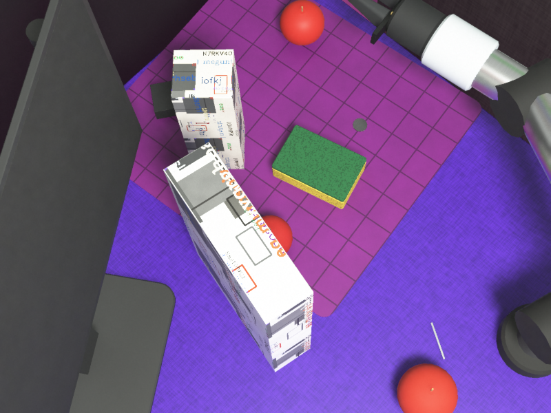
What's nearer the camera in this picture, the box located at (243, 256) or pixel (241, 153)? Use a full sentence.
For the box located at (243, 256) versus pixel (241, 153), closer to the camera is the box located at (243, 256).
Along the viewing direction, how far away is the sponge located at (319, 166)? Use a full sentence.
The distance from the camera to the sponge located at (319, 166) is 1127 millimeters.
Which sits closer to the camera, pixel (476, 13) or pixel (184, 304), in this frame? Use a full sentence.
Looking at pixel (476, 13) and pixel (184, 304), the camera sits closer to pixel (184, 304).
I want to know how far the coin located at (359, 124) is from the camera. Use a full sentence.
In this image, the depth of the coin located at (359, 124) is roughly 1183 millimeters.
